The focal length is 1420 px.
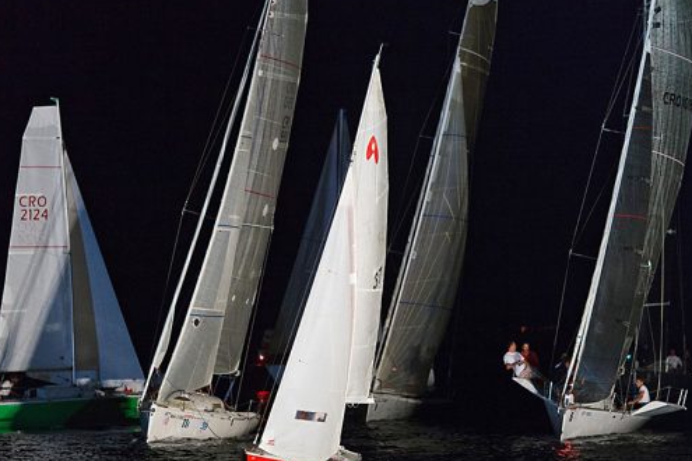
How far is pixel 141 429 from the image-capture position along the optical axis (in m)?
42.9

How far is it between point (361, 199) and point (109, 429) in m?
12.8

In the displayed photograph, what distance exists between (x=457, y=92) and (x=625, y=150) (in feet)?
26.1

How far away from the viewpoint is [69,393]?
1823 inches

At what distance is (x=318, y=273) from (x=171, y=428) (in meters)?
7.88

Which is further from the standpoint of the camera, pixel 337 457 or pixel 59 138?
pixel 59 138

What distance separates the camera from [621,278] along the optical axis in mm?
45166

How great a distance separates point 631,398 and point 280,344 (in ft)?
44.7

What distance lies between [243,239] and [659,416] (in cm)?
1623

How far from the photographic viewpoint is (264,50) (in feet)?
151

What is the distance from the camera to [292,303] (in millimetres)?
54027

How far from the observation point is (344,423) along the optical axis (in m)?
46.7

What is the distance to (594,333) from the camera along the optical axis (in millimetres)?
44784

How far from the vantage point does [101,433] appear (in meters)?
44.4

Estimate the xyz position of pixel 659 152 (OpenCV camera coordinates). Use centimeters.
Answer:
(1002, -248, 4541)

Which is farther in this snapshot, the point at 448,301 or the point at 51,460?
the point at 448,301

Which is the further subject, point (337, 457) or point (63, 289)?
point (63, 289)

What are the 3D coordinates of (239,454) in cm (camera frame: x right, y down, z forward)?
(-300, 634, 4016)

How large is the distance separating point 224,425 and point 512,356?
10.2 m

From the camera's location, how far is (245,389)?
6070cm

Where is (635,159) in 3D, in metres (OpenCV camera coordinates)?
(9.25, -2.26, 45.38)
